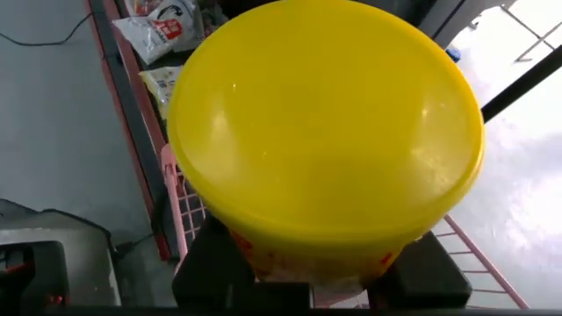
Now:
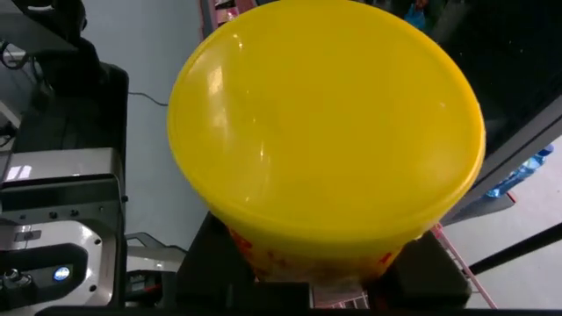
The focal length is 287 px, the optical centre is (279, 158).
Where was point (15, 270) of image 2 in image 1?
out of view
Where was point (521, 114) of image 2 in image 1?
out of view
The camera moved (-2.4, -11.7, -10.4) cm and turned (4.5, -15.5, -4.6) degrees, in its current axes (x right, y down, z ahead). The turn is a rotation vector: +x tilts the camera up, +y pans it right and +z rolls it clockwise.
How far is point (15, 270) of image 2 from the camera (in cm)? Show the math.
Same point in image 1: out of view, so can't triangulate
Depth by eye ~ 36.5 cm
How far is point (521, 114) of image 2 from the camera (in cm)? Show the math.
Same point in image 1: out of view, so can't triangulate
Depth by eye ~ 36.9 cm
